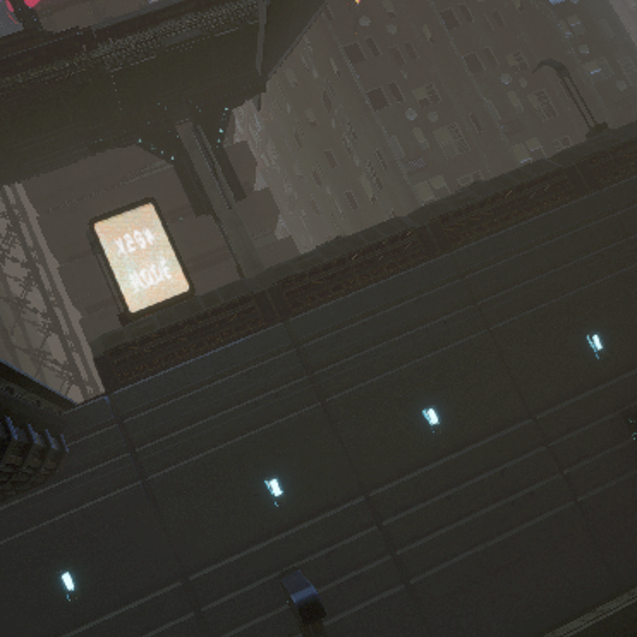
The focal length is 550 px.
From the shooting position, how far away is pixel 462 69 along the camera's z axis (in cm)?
3417

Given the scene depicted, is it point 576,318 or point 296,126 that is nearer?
point 576,318

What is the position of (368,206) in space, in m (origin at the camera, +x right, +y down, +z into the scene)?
(2.83, -6.59, 35.86)

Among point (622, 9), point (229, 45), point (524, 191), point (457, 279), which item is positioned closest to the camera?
point (457, 279)

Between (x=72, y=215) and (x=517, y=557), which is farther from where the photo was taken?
(x=72, y=215)

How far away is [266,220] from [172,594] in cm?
2116

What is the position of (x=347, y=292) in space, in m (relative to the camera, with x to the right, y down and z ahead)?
(0.87, -0.74, 18.73)

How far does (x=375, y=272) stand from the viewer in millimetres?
19279

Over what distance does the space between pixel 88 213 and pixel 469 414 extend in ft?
71.8

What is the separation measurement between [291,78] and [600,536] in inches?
1249

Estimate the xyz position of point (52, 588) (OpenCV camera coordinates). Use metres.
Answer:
(-7.70, 7.78, 14.19)

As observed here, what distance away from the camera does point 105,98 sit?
21668mm

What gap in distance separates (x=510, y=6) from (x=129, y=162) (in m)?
24.7

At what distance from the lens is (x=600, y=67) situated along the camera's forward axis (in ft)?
118

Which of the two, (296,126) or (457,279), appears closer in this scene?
(457,279)

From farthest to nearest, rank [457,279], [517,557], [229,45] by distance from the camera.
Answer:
1. [229,45]
2. [457,279]
3. [517,557]

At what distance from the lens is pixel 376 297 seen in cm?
1838

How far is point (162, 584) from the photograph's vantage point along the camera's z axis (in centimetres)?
1493

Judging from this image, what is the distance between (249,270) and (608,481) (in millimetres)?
14094

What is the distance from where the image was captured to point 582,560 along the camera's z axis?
56.3 ft

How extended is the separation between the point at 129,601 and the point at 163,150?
56.4 feet

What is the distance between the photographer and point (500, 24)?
37655mm

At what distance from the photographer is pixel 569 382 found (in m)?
18.9
